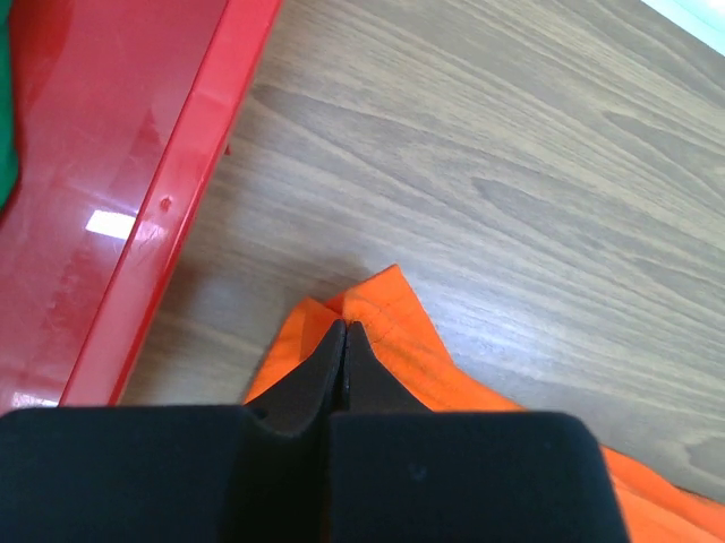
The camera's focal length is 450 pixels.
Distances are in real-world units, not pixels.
Prompt: Estimate the distance that separates the point at (130, 174) and the point at (615, 447).
Response: 0.30 m

Prompt: Estimate the real-world distance between the point at (49, 55) and the point at (329, 246).
Response: 0.14 m

Prompt: In this image, which is closer: the point at (615, 447) or the point at (130, 174)?
Response: the point at (130, 174)

Prompt: Which one is deeper in the image, the point at (178, 369) or the point at (518, 184)?
Response: the point at (518, 184)

Prompt: Depth of the point at (299, 50) from the viewer?
Response: 0.21 m

Prompt: What's the depth of the point at (329, 246) in this frame?
Response: 0.21 m

